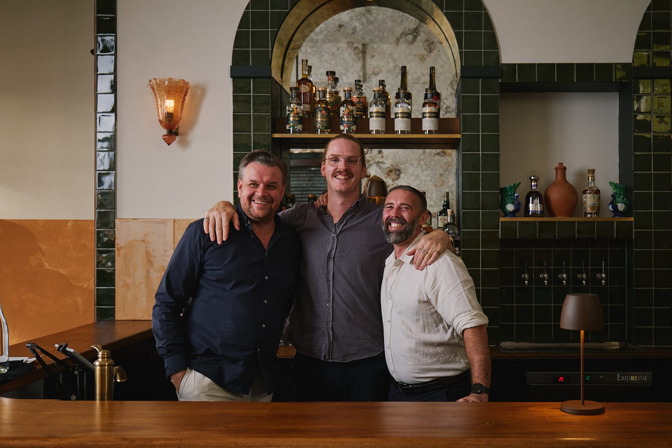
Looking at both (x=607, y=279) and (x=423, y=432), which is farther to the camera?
(x=607, y=279)

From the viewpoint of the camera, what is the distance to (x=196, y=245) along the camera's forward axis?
2446mm

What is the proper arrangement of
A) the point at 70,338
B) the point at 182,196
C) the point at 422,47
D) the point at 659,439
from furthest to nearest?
1. the point at 422,47
2. the point at 182,196
3. the point at 70,338
4. the point at 659,439

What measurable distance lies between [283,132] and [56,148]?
6.65 feet

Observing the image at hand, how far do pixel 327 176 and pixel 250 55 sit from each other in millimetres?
1366

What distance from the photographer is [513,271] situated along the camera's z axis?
152 inches

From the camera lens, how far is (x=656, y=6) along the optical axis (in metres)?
3.59

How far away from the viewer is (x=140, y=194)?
3.74m

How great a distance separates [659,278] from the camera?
3579 mm

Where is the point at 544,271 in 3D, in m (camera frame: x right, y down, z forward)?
(1.35, 0.31, 3.80)

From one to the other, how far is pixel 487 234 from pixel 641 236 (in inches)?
37.2

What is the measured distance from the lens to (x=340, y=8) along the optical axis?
3.98 m

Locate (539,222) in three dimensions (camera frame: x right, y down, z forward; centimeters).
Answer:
(125, -1, 359)

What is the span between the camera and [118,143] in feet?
12.3

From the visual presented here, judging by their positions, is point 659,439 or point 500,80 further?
point 500,80

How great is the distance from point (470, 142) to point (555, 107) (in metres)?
0.71

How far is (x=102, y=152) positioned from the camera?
373 centimetres

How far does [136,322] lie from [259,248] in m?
1.59

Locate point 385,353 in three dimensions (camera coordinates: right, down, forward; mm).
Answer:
(207, 548, 2481)

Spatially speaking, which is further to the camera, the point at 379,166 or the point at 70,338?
the point at 379,166

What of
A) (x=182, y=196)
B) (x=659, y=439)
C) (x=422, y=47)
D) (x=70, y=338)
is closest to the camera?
(x=659, y=439)

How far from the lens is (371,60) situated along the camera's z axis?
452 centimetres

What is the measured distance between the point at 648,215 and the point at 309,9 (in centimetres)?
249
